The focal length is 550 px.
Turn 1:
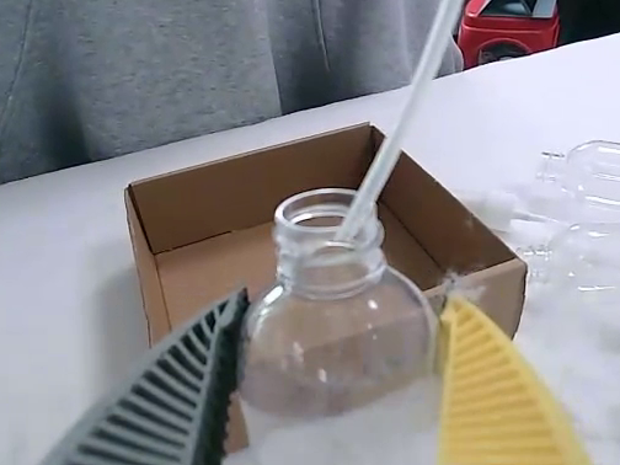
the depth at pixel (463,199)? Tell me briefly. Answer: 34.0 cm from the camera.
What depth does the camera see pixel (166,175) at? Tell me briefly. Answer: It's 31.2 cm away.
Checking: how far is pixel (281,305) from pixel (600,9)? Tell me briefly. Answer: approx 135.7 cm
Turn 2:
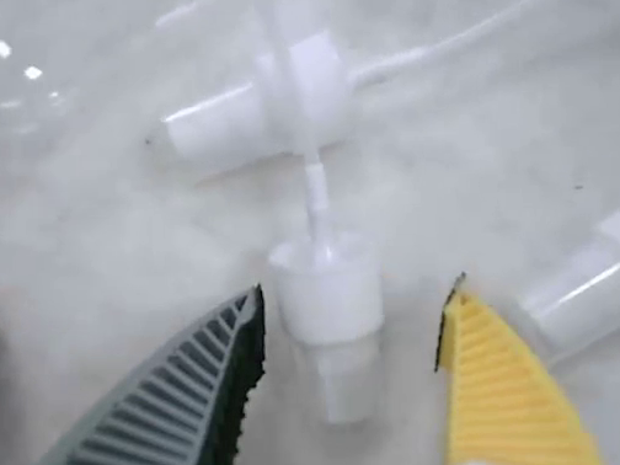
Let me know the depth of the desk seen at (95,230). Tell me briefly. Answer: Roughly 15.0 cm.
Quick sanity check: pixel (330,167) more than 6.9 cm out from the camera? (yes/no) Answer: yes
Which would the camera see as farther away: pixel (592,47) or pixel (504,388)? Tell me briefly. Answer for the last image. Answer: Looks like pixel (592,47).
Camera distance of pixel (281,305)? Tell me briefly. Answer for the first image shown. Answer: Roughly 11.3 cm from the viewpoint.
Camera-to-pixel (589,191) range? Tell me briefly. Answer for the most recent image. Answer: Estimated at 14.1 cm.
